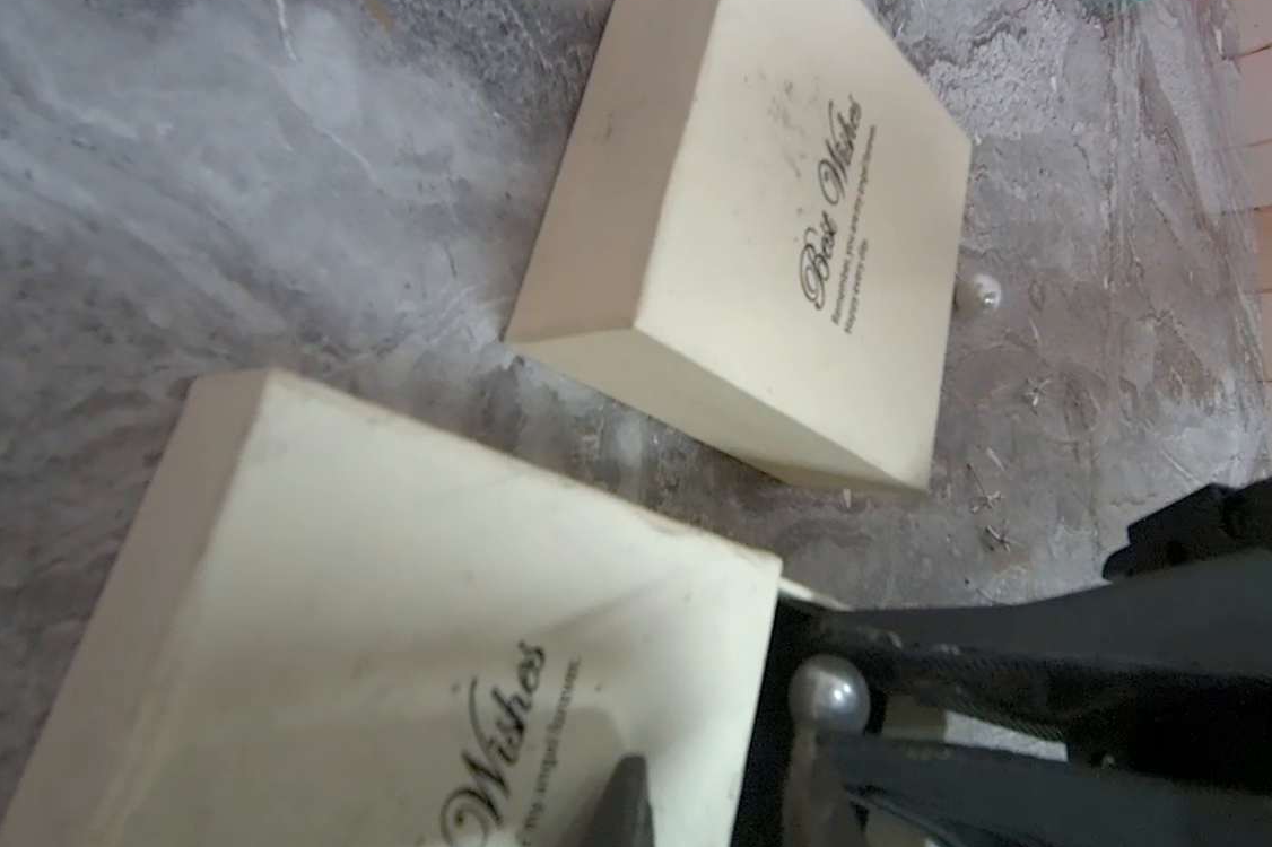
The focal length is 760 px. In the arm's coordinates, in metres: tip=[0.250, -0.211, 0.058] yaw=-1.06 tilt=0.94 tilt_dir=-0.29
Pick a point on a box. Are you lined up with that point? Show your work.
Box: pixel (742, 271)
Where the gripper would land, going straight down: (673, 761)
Offset right in the image ≈ 0.012 m
Offset up in the image ≈ 0.064 m
Image right, in the arm's axes = (cos(yaw), sin(yaw)) = (cos(-1.06), sin(-1.06)) = (0.489, -0.872)
Image up, in the arm's axes = (-sin(yaw), cos(yaw)) = (0.872, 0.489)
Move = offset right · image right + offset up · image up = 0.012 · (0.489, -0.872) + 0.064 · (0.872, 0.489) = (0.062, 0.021) m
Goal = tip + move = (0.250, -0.211) + (0.062, 0.021) = (0.312, -0.190) m
Length of the move = √(0.062² + 0.021²) = 0.065 m
Lined up (within 0.02 m)? 0.065 ≥ 0.02, so no
